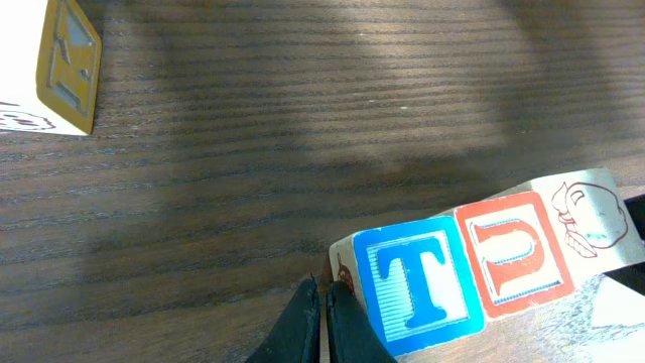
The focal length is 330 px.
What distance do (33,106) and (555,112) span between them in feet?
0.62

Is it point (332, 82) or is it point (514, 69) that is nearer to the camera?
point (332, 82)

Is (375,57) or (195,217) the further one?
(375,57)

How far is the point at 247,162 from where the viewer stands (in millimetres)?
105

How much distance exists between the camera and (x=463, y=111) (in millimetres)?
134

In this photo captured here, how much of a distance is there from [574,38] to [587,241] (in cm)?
12.0

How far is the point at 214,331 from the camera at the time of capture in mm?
96

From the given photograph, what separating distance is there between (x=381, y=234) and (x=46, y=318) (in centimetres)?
8.9

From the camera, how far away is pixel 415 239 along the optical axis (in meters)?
0.08

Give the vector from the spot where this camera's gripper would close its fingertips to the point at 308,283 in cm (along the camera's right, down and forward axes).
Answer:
(-0.3, -0.6, -0.6)

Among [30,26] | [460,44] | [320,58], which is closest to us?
[30,26]

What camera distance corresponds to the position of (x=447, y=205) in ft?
0.41

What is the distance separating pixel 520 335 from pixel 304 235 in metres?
0.10

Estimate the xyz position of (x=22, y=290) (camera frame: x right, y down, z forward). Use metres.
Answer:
(-0.078, 0.028, 0.083)

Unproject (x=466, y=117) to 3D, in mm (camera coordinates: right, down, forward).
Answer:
(58, -26, 134)

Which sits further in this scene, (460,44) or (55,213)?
(460,44)

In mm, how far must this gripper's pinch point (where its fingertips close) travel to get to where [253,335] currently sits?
25

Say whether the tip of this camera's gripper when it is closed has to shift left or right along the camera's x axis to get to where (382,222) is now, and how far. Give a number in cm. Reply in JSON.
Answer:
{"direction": "right", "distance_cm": 2.1}

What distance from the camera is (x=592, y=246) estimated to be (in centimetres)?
9.4

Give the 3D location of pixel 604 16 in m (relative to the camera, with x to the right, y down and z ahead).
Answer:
(0.146, -0.086, 0.169)

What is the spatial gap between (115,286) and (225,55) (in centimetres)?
7.6

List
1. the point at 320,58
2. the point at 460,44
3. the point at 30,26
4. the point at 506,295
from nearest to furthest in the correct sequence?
the point at 30,26 → the point at 506,295 → the point at 320,58 → the point at 460,44

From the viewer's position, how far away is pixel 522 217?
0.09m

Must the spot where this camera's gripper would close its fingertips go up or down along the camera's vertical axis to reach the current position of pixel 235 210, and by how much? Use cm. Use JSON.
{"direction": "up", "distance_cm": 2.5}

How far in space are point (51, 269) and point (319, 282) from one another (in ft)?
0.24

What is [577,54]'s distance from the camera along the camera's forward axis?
6.28 inches

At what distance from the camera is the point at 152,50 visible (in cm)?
10.0
